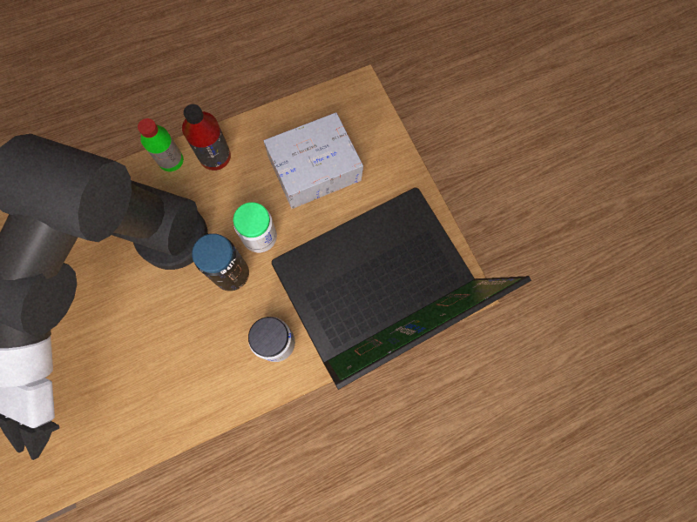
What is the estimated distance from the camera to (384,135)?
0.96 meters

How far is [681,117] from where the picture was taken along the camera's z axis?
67.63 inches

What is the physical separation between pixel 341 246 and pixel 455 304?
9.69 inches

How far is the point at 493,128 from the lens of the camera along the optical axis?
1.68m

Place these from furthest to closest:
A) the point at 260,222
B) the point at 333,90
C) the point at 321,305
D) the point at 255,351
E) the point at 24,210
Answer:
the point at 333,90 → the point at 321,305 → the point at 260,222 → the point at 255,351 → the point at 24,210

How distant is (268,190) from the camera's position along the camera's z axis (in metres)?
0.93

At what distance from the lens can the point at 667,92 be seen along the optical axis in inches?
68.57

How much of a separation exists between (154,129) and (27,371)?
42.6 cm

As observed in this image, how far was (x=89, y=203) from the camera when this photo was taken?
0.52 metres

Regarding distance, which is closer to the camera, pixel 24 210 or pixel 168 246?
pixel 24 210

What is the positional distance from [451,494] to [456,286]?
807 millimetres

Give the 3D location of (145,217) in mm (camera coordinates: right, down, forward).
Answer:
(-293, -62, 686)

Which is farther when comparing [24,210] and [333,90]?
[333,90]

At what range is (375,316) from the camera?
0.86 metres

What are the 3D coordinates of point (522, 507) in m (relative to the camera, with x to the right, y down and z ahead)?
(0.501, 0.711, 1.373)

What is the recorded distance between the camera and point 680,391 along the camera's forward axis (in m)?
1.47

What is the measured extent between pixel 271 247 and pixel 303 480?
816mm

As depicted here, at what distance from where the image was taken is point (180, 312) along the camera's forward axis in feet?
2.82

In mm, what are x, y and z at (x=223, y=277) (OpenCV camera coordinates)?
(-202, 27, 769)

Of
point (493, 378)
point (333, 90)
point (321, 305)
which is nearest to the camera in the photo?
point (321, 305)

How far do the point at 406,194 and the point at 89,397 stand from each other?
0.67 m

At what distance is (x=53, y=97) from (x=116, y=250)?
3.655 ft
